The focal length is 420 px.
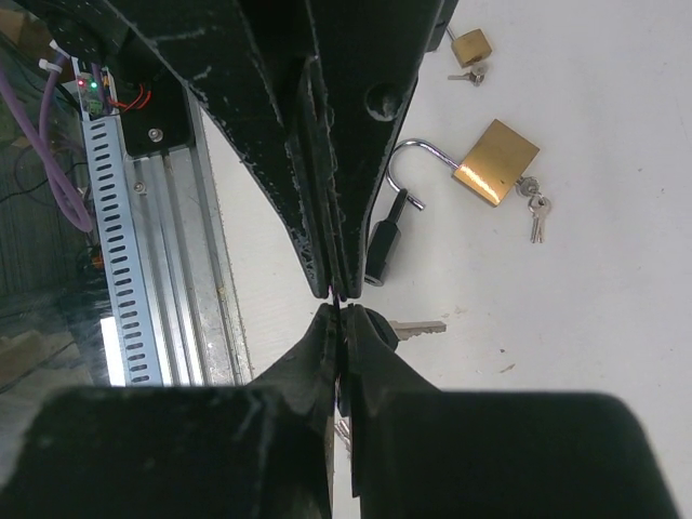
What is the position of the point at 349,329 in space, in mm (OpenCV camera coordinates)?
(1, 18, 115)

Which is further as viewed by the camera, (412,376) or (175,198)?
(175,198)

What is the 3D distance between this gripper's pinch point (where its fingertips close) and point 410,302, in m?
0.252

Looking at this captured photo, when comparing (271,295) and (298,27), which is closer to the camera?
(298,27)

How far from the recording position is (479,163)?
382mm

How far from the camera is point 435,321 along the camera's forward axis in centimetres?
39.0

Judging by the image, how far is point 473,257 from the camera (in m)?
0.392

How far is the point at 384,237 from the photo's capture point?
0.347 m

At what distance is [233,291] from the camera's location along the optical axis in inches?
16.11

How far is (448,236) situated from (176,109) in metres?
0.297

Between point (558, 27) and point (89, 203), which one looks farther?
point (89, 203)

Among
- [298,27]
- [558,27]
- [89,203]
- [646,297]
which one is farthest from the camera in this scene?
[89,203]

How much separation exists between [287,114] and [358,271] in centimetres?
5.8

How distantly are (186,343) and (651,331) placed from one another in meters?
0.432

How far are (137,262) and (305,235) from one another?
0.362 metres

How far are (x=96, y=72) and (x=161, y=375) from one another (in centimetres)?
32.5

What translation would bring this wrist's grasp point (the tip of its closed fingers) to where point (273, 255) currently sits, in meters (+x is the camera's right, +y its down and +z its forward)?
(-0.071, -0.024, 0.257)

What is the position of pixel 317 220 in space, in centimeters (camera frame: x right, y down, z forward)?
(-0.8, -1.1, 11.3)

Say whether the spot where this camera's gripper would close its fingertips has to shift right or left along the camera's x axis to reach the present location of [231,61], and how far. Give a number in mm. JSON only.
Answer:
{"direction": "left", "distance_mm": 19}

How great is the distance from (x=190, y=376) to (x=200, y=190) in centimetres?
18.3

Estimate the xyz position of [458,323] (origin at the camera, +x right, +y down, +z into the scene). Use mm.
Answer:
(103, 57, 388)

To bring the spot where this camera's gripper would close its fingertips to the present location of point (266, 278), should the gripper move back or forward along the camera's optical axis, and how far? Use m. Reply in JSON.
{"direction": "forward", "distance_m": 0.256}

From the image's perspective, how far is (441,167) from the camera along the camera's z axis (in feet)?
1.316

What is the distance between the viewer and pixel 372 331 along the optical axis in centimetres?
11.4

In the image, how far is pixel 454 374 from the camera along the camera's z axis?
38.5cm

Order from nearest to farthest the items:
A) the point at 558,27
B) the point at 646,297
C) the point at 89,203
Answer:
the point at 646,297 < the point at 558,27 < the point at 89,203

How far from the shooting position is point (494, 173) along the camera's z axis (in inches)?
14.97
